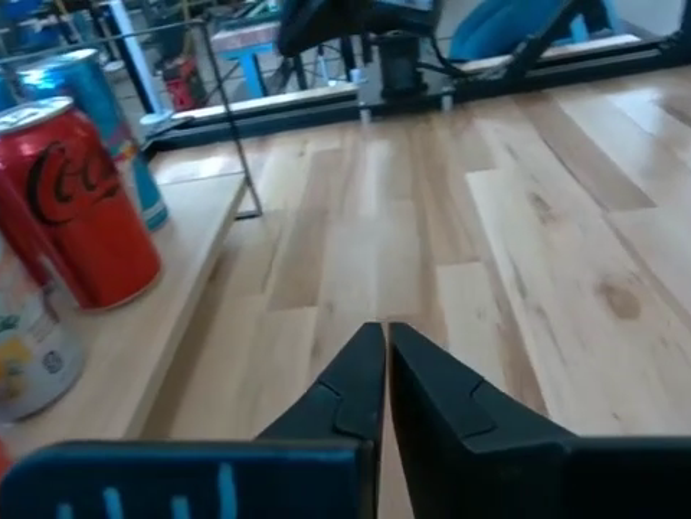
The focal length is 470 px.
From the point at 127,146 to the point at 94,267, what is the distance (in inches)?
4.46

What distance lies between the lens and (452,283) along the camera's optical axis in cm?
33.3

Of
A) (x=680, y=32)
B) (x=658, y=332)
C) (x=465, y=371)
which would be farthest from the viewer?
(x=680, y=32)

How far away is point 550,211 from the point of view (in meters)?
0.38

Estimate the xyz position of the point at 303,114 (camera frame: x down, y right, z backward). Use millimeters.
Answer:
(-202, -59, -651)

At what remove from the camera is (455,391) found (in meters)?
0.07

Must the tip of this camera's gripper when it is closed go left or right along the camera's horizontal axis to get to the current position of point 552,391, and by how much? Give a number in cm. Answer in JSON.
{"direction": "right", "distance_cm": 10.1}

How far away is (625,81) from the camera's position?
1.899 ft

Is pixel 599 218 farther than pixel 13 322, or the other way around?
pixel 599 218

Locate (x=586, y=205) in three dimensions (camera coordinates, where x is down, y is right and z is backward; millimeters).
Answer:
(-44, 197, -381)

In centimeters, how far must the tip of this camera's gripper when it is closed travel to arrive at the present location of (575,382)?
18.6

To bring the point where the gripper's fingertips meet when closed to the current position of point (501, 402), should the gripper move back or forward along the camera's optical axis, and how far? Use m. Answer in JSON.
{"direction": "back", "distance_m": 0.043}

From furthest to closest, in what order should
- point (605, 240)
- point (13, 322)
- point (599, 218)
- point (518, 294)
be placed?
point (599, 218) > point (605, 240) > point (518, 294) > point (13, 322)

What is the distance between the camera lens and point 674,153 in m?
0.42

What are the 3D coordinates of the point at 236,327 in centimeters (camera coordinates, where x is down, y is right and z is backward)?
(4.9, -7.8, -33.5)

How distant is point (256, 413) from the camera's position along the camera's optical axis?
27.1 cm

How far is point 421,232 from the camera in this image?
392 mm

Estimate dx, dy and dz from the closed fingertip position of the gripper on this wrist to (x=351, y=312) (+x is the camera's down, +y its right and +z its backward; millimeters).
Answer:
(17, -5, -219)

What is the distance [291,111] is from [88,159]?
443mm

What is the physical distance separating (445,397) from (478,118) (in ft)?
1.81

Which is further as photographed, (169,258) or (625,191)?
(625,191)

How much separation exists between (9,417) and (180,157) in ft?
1.57

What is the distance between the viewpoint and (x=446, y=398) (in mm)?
69

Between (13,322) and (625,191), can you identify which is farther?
(625,191)

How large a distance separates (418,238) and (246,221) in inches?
7.02

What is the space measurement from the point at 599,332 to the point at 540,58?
499 millimetres

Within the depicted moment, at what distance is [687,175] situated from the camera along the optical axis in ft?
1.27
